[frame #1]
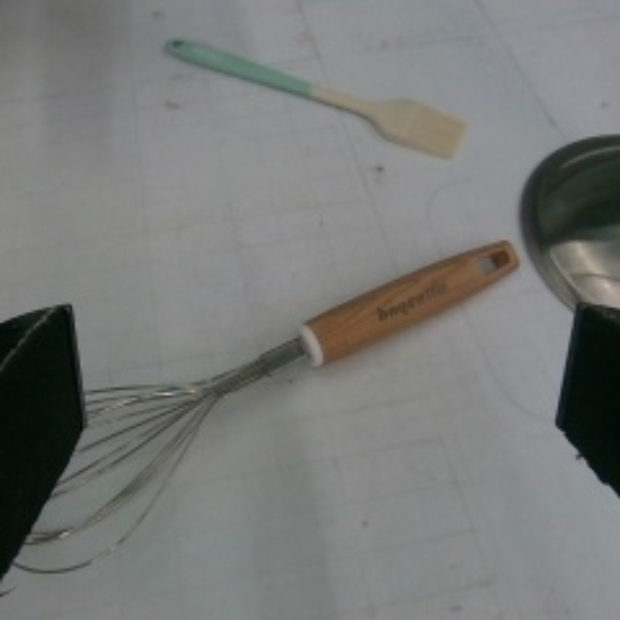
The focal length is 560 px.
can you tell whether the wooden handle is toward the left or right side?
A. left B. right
B.

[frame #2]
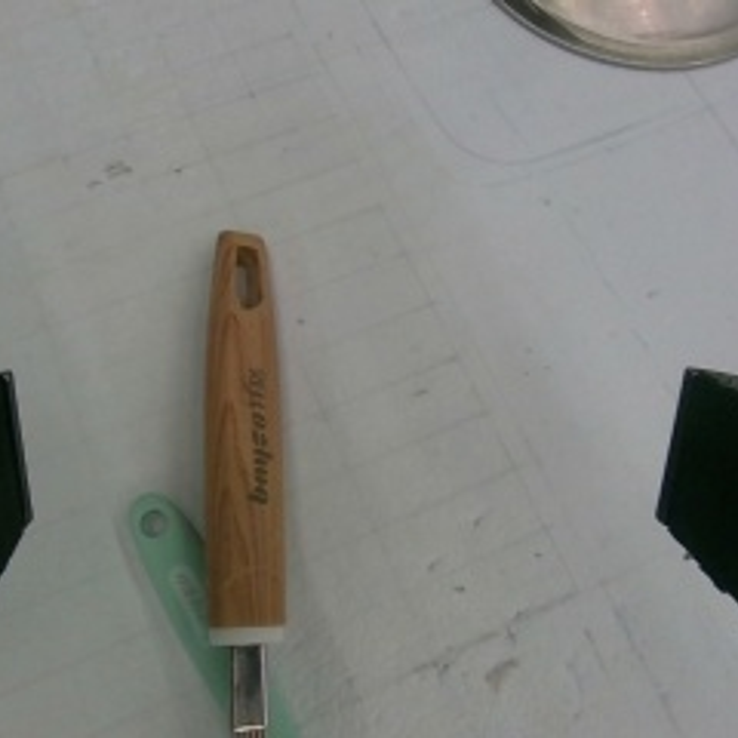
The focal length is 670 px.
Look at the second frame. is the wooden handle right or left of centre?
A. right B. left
B.

